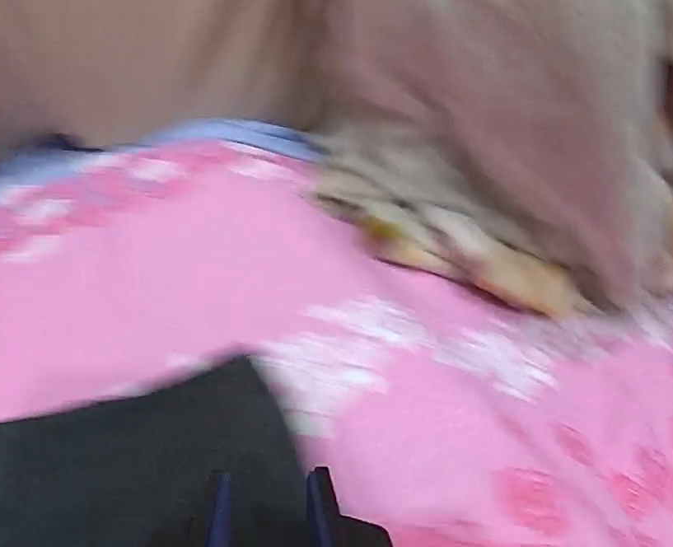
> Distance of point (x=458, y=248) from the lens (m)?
0.372m from the camera.
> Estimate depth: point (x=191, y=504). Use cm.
Point (x=191, y=504) sits about 18.6cm away.
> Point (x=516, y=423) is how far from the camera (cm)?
It's roughly 22.6cm from the lens.
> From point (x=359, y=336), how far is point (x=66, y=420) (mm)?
I'd say 160mm.
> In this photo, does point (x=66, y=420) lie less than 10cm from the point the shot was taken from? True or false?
false
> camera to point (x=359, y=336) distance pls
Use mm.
271mm, roughly.
